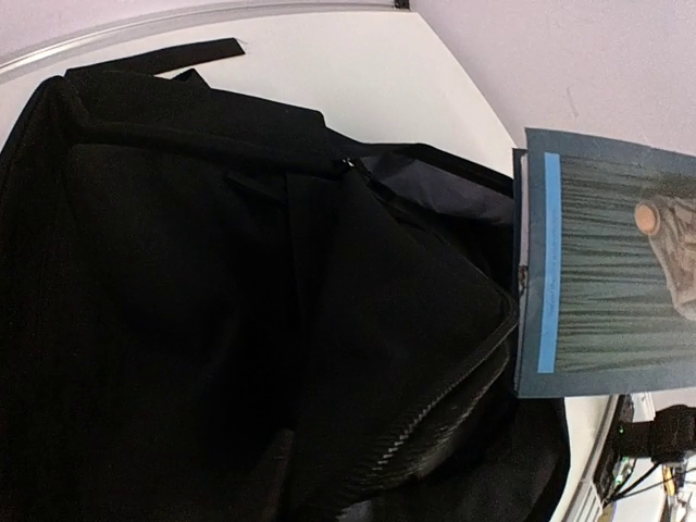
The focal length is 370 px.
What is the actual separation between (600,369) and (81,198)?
318mm

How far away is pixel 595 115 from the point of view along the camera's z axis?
1.398ft

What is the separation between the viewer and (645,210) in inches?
7.71

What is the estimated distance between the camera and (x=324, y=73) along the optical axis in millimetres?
343

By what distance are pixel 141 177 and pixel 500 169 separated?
435 millimetres

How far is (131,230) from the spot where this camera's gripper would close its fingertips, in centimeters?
13.6

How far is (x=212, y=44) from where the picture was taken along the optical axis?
28.5 centimetres

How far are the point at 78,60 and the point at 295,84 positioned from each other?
195 mm

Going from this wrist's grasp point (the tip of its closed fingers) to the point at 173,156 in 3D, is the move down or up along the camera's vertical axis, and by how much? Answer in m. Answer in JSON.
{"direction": "up", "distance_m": 0.106}

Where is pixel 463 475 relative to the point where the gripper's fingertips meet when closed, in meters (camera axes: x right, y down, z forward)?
(0.092, 0.112, 0.136)

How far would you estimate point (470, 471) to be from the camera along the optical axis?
0.763 feet

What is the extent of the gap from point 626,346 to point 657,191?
11.2 cm

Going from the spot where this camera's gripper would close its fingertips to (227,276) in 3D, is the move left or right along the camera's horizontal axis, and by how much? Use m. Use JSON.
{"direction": "left", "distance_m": 0.059}

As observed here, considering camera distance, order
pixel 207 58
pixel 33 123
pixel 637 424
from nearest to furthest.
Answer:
1. pixel 33 123
2. pixel 207 58
3. pixel 637 424

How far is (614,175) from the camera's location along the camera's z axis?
7.96 inches

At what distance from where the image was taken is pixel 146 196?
0.169 meters

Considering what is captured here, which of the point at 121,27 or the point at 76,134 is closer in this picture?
the point at 76,134

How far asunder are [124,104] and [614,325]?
33.9cm

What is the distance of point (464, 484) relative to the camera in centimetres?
22.3

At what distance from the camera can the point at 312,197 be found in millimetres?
230

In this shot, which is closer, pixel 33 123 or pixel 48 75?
pixel 33 123

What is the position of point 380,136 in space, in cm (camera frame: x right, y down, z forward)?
(4.1, -11.6, 35.2)

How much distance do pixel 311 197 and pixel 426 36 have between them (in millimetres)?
417

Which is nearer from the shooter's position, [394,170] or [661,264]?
[661,264]

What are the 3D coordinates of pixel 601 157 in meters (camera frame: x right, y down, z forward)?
(0.181, -0.067, 0.205)

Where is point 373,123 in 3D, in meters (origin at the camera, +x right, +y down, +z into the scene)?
(0.035, -0.131, 0.354)

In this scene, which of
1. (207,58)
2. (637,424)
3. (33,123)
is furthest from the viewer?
(637,424)
